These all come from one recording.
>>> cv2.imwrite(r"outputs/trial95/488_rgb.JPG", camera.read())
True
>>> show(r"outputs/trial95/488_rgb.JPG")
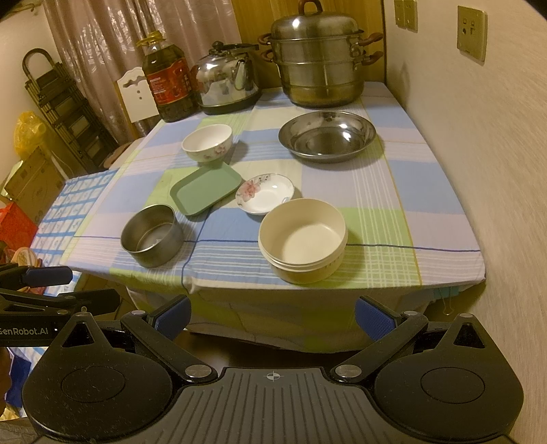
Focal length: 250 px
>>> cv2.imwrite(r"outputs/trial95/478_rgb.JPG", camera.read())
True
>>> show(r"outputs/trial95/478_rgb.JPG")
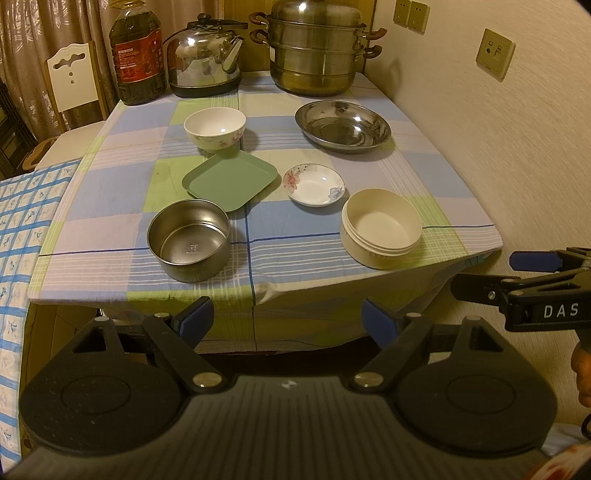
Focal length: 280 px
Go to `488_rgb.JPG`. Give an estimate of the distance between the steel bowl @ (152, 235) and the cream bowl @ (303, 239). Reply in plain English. The direct distance between the steel bowl @ (152, 235) and the cream bowl @ (303, 239) works out to 28.9cm.
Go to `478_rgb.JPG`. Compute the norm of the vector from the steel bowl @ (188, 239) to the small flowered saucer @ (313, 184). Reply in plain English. Going straight from the steel bowl @ (188, 239) to the small flowered saucer @ (313, 184) covers 23.1cm.
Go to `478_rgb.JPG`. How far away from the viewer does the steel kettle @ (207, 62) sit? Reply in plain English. Measured from the camera, the steel kettle @ (207, 62) is 63.3cm away.
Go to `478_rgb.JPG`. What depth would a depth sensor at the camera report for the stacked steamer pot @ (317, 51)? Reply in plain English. The camera sees the stacked steamer pot @ (317, 51) at a depth of 59.6cm.
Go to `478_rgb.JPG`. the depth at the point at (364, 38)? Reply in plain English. Relative to the camera, the point at (364, 38) sits at a depth of 57.8cm.
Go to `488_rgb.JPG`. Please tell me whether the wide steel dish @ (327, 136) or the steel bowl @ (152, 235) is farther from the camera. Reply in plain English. Depth comparison of the wide steel dish @ (327, 136) and the steel bowl @ (152, 235): the farther is the wide steel dish.
